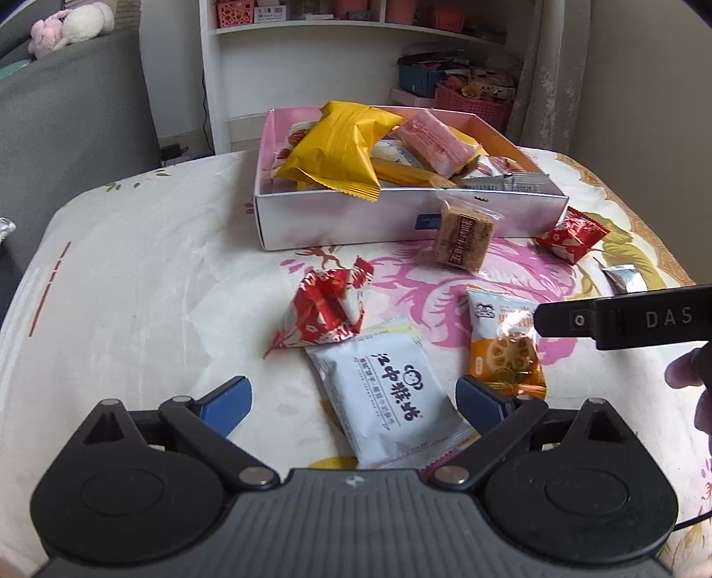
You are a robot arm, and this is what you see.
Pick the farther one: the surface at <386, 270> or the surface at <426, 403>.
The more distant is the surface at <386, 270>.
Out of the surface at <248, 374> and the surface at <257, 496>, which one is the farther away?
The more distant is the surface at <248, 374>.
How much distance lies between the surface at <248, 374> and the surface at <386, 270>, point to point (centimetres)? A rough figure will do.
Looks like 11 centimetres.
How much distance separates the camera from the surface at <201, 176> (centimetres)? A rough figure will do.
The depth is 29 centimetres.
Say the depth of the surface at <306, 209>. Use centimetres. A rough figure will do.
It's about 20 centimetres away.
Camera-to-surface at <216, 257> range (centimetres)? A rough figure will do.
About 22 centimetres.
